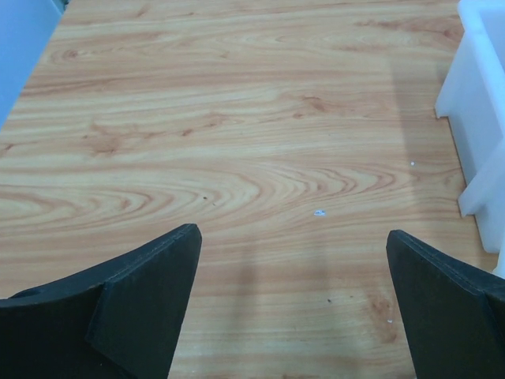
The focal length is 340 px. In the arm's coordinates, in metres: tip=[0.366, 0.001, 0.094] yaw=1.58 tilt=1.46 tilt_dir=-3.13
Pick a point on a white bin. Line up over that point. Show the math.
White bin: pixel (503, 118)
Going straight down, the gripper lands at: (300, 292)
Offset right in the image ≈ 0.113 m
Offset up in the image ≈ 0.066 m
Image right, in the arm's axes = (cos(yaw), sin(yaw)) = (cos(1.58), sin(1.58)) = (-0.009, 1.000)
Image up, in the arm's axes = (-sin(yaw), cos(yaw)) = (-1.000, -0.009)
Move = offset right · image right + offset up · image up = 0.113 · (-0.009, 1.000) + 0.066 · (-1.000, -0.009) = (-0.067, 0.112) m
New position = tip + move = (0.366, 0.001) + (-0.067, 0.112) = (0.299, 0.113) m
Distance to move = √((-0.067)² + 0.112²) = 0.131 m
Lined up before the move (within 0.02 m)? 0.131 ≥ 0.02, so no
